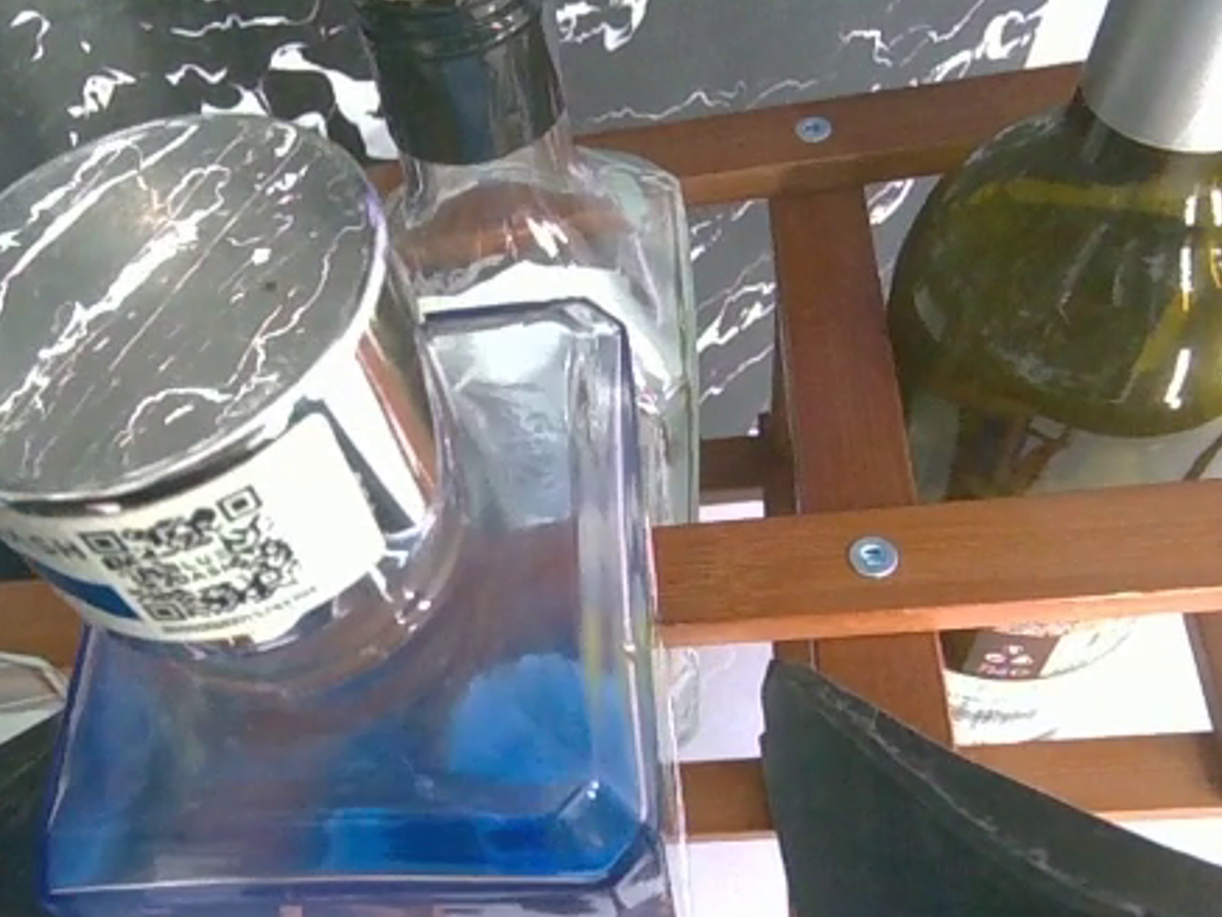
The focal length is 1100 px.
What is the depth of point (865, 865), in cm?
10.6
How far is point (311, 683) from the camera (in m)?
0.09
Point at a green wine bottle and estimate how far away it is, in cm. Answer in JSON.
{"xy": [1114, 306], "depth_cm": 18.2}
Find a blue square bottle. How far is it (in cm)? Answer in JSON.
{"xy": [362, 795], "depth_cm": 8.9}
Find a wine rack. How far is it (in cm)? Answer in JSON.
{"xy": [1164, 546], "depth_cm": 17.0}
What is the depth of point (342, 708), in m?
0.09
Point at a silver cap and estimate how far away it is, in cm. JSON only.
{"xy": [157, 370], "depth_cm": 6.6}
